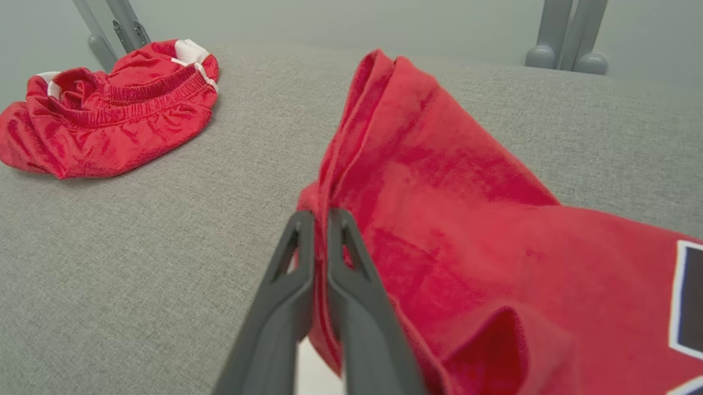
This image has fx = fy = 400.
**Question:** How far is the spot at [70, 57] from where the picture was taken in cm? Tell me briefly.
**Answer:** Maybe 93.4 cm.

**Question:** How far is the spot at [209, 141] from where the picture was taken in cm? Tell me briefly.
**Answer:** Maybe 33.6 cm.

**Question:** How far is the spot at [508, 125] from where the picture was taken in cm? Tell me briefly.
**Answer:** Maybe 30.5 cm.

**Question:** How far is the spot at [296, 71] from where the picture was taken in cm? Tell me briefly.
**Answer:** Maybe 41.1 cm.

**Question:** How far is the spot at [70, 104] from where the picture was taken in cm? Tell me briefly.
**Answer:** Maybe 38.3 cm.

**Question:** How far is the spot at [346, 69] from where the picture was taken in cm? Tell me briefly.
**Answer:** Maybe 40.6 cm.

